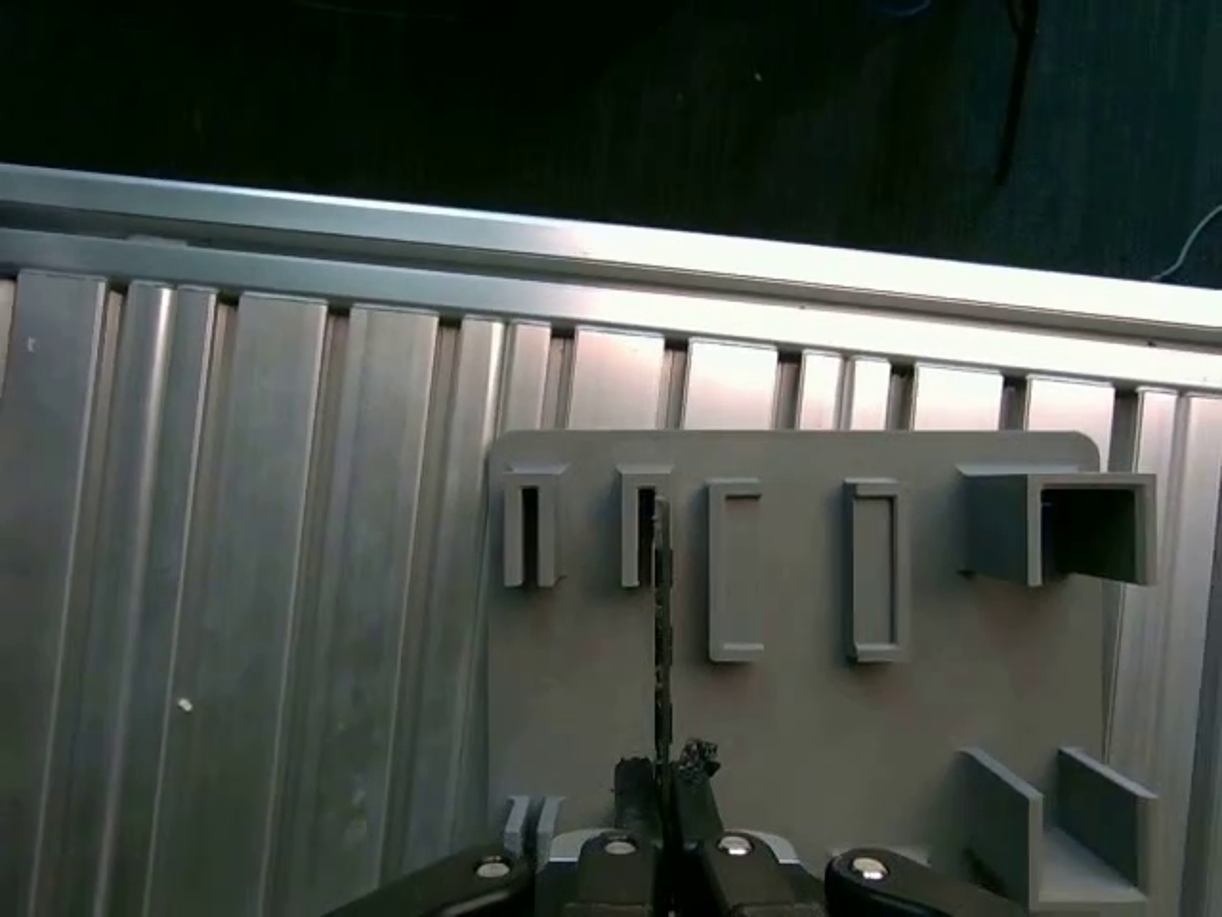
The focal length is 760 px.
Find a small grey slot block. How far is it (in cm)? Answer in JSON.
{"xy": [881, 568], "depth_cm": 24.4}
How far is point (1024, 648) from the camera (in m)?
0.253
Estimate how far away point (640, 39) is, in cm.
106.9
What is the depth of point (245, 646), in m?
0.259
